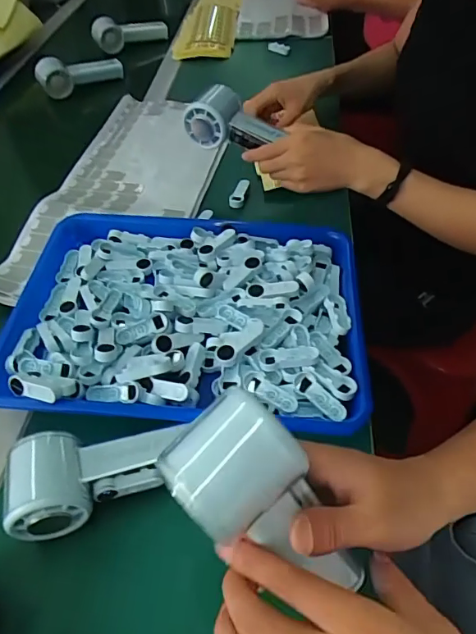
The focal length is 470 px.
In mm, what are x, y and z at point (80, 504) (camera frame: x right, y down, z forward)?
(-111, 131, 327)

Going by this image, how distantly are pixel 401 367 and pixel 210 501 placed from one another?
686 mm

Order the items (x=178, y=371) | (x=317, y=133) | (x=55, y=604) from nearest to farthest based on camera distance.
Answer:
1. (x=55, y=604)
2. (x=178, y=371)
3. (x=317, y=133)

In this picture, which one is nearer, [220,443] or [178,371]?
[220,443]

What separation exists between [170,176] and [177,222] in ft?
0.478

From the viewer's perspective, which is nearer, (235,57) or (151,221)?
(151,221)

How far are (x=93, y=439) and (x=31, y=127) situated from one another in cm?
68.9

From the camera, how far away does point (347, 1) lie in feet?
3.061

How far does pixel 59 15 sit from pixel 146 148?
0.655 metres

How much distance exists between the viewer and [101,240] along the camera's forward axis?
0.516m

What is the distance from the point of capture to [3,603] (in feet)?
1.036

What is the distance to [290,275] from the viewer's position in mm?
465

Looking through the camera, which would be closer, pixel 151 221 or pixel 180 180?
pixel 151 221

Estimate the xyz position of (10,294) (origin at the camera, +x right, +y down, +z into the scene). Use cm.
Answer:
(-24.1, -2.4, 48.5)

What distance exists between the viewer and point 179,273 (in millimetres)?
475

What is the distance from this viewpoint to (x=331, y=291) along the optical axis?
467 millimetres

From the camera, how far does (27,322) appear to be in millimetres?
455

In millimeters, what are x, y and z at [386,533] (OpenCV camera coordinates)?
(80, 116, 259)

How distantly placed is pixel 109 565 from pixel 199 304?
0.229 meters

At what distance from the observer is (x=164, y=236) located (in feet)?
1.707

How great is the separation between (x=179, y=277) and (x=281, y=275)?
4.03 inches

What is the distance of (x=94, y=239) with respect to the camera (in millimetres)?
516

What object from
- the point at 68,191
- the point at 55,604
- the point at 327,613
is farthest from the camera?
the point at 68,191
